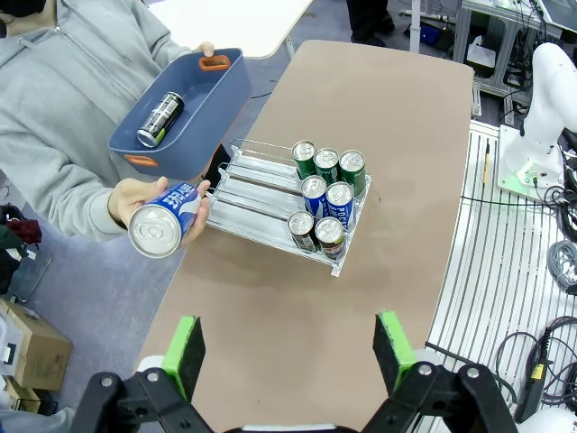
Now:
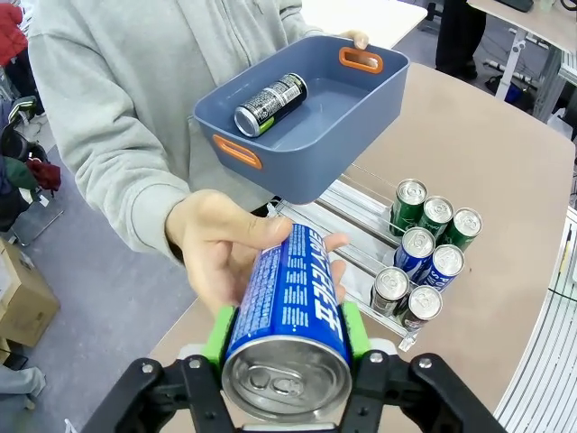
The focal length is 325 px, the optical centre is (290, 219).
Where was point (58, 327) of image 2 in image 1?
[75, 364]
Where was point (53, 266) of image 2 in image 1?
[56, 311]
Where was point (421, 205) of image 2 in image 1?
[312, 158]
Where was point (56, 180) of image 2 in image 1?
[37, 233]
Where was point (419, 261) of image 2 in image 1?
[318, 200]
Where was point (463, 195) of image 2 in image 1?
[363, 140]
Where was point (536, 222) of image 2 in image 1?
[437, 144]
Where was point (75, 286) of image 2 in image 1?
[80, 322]
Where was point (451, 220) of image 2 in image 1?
[337, 163]
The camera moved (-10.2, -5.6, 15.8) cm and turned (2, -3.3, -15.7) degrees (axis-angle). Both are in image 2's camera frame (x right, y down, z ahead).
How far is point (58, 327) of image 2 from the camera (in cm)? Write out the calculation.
Match in image 1: (75, 364)
Lens distortion: too large to triangulate
Depth by eye ~ 152.7 cm
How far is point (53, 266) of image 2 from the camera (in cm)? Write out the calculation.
Match in image 1: (56, 311)
Lens distortion: too large to triangulate
Depth by eye ~ 175.7 cm
